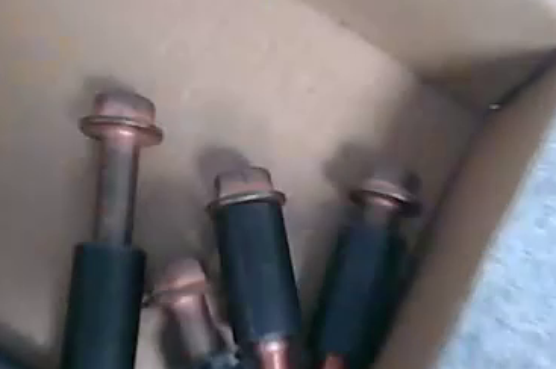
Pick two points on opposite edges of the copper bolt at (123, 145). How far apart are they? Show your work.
Actual span ~ 3.5 cm
Endpoints: (117, 91), (132, 227)
Span in pixels = sqrt((132 - 117)**2 + (227 - 91)**2) = 137 px
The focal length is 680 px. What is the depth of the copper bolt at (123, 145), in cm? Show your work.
Depth = focal length * actual span / span in pixels = 680 * 3.5 / 137 = 17.4 cm
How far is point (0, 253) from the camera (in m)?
0.18
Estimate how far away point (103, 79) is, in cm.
18.7
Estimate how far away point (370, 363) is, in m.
0.17
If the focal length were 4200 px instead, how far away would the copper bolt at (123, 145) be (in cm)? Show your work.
Depth = focal length * actual span / span in pixels = 4200 * 3.5 / 137 = 107.3 cm
